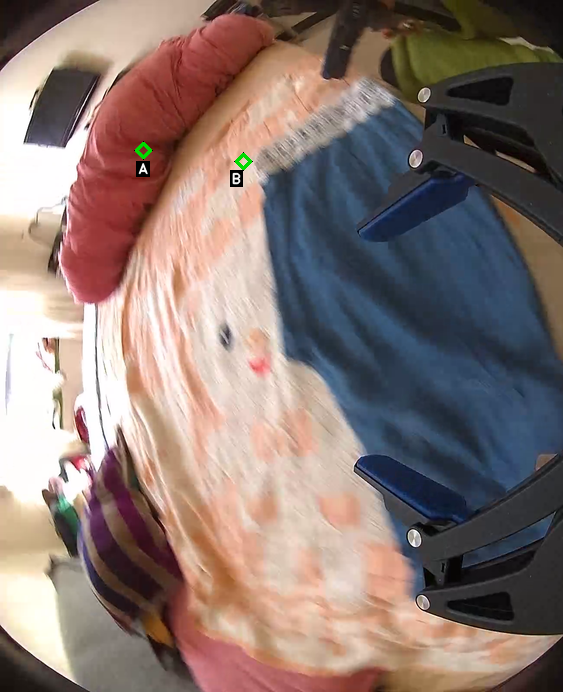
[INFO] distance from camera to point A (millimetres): 498
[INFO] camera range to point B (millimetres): 360
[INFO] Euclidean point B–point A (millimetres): 414
